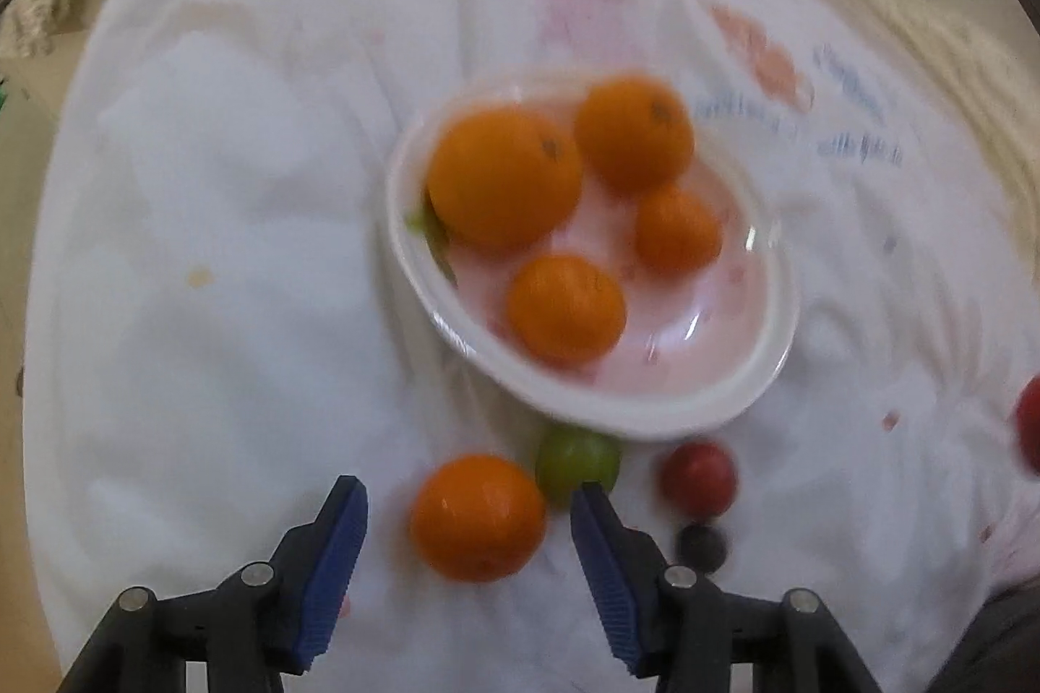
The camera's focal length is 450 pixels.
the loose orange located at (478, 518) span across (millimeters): 40
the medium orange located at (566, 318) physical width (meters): 0.044
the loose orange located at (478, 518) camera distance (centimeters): 12.1
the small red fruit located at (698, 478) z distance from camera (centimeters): 14.9
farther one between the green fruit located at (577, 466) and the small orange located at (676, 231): small orange
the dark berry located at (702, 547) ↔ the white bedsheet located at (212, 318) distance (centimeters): 20.5
